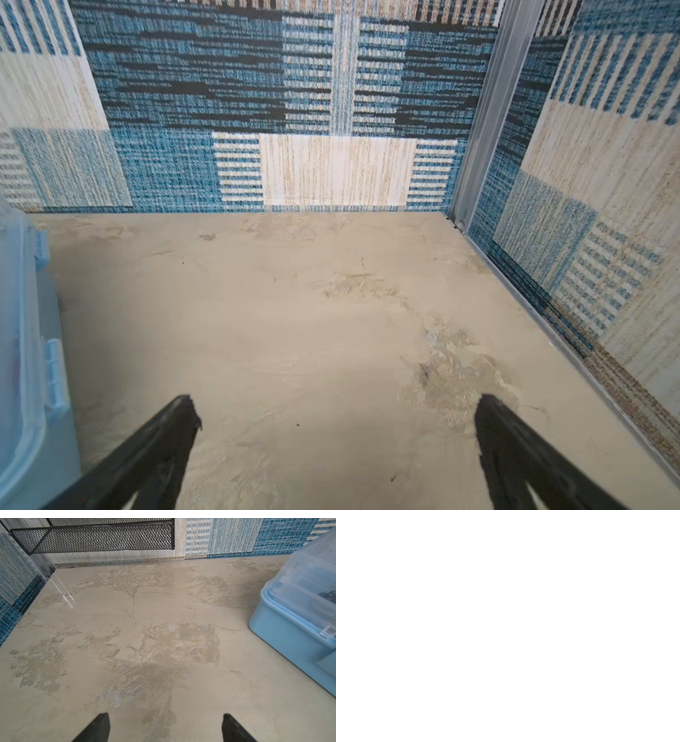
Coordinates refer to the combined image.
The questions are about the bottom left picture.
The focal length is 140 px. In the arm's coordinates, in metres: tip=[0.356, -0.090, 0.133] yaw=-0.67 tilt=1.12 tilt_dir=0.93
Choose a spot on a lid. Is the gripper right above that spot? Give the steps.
Lid: pixel (331, 602)
Spot straight below the gripper: (168, 740)
Gap right in the picture ≈ 0.186 m
Gap up in the picture ≈ 0.109 m
Picture right, in the arm's axes = (cos(yaw), sin(yaw)) = (cos(-0.67), sin(-0.67)) = (0.784, -0.621)
Picture up, in the arm's axes = (-sin(yaw), cos(yaw)) = (0.621, 0.784)
Move = gap right × picture right + gap up × picture up = 0.186 × (0.784, -0.621) + 0.109 × (0.621, 0.784) = (0.214, -0.030) m
Target = tip + move = (0.356, -0.090) + (0.214, -0.030) = (0.570, -0.120) m
Length of the move = √(0.214² + (-0.030)²) = 0.216 m
Lined up (within 0.02 m)? 0.216 ≥ 0.02, so no
